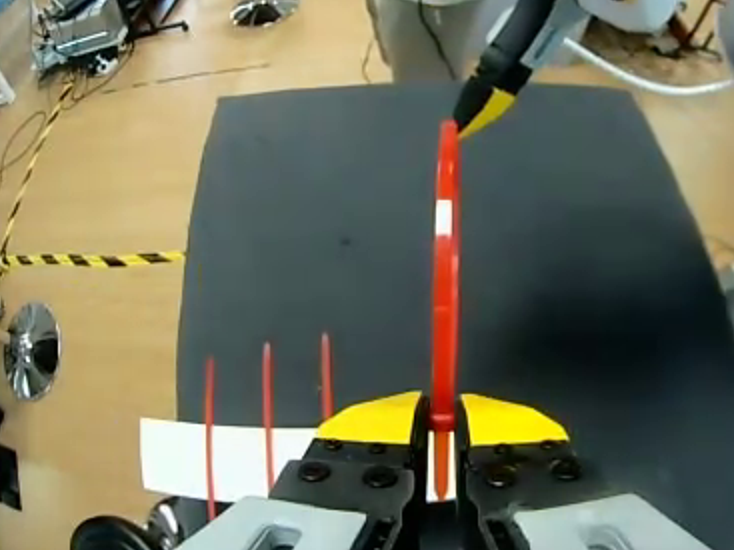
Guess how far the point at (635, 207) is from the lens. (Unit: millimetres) 486 millimetres, roughly.
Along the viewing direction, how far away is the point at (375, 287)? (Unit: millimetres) Somewhere near 464 millimetres.
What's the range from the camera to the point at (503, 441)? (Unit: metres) Maybe 0.079 metres.
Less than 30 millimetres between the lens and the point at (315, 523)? Nope
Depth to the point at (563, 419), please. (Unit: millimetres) Maybe 395 millimetres.
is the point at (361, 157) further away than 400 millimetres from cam Yep
